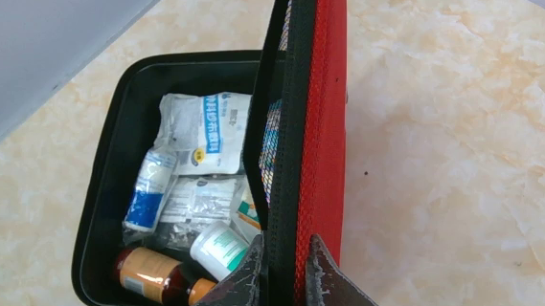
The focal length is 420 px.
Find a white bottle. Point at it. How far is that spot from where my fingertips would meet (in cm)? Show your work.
Where the fingertips would meet: at (290, 242), depth: about 14.9 cm
White bottle: at (218, 249), depth: about 37.9 cm
Ahead = object depth - fingertip depth = 37.9 - 14.9 = 23.0 cm
Right of the fingertips: about -7.2 cm
Down from the fingertips: about 3.8 cm
Distance = sqrt(ahead^2 + right^2 + down^2) = sqrt(23.0^2 + (-7.2)^2 + 3.8^2) = 24.4 cm
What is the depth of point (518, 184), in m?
0.409
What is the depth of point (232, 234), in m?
0.391
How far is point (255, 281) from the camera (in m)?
0.097
